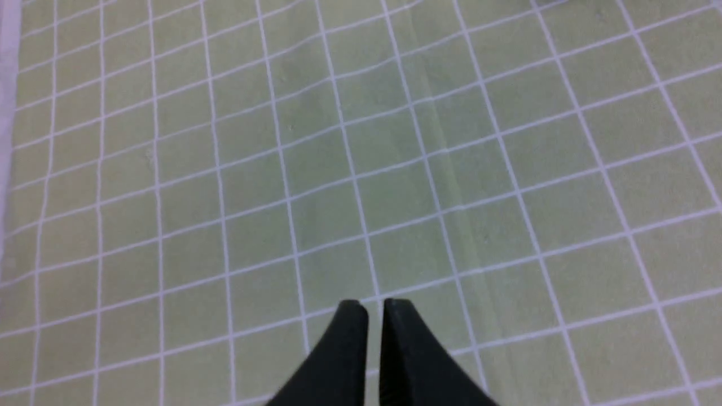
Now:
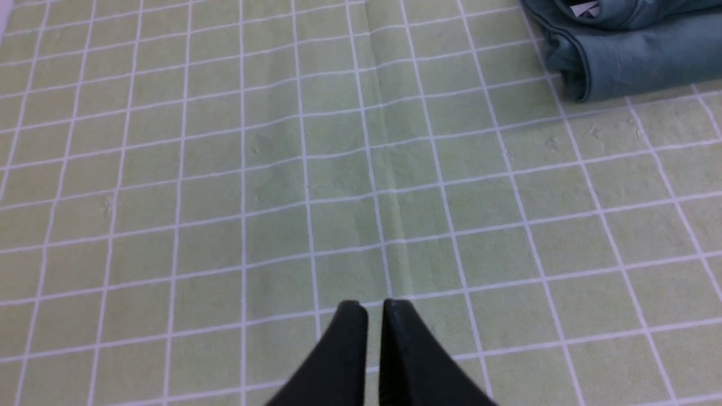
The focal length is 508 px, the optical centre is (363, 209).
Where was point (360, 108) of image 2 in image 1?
[384, 14]
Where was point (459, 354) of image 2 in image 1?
[519, 258]
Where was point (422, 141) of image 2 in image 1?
[456, 38]
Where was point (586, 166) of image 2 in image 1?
[641, 36]
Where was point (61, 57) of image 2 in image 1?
[79, 16]
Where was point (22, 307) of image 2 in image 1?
[88, 264]
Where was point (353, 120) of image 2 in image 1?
[378, 28]
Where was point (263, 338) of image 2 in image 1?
[316, 265]
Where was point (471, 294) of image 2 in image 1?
[526, 195]
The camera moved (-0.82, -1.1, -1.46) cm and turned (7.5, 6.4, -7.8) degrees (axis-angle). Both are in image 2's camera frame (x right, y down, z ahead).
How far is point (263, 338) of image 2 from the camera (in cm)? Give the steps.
Match in image 1: (316, 265)
Lens distortion: small
With the camera's turn undone = (316, 265) rotated by (-7.5, -6.4, 7.8) degrees = (244, 324)
Shift in x = 244 − 263 = -19 px
Pixels from centre = 244 − 363 = -119 px
Depth = (focal length × move right − pixels from centre × move ahead) ÷ shift = (508 × (-0.82) − (-119) × (-1.46)) ÷ (-19) = (-416.56 − 173.74) ÷ (-19) = -590.3 ÷ (-19) = 31.1 cm
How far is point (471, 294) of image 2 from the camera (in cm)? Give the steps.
Match in image 1: (526, 195)
Lens distortion: small
With the camera's turn undone = (526, 195) rotated by (-7.5, -6.4, 7.8) degrees = (462, 279)
Shift in y = 279 − 294 = -15 px
Pixels from centre = 279 − 209 = 70 px
Depth = (focal length × move down − pixels from centre × move ahead) ÷ shift = (508 × (-1.1) − 70 × (-1.46)) ÷ (-15) = (-558.8 − (-102.2)) ÷ (-15) = -456.6 ÷ (-15) = 30.4 cm
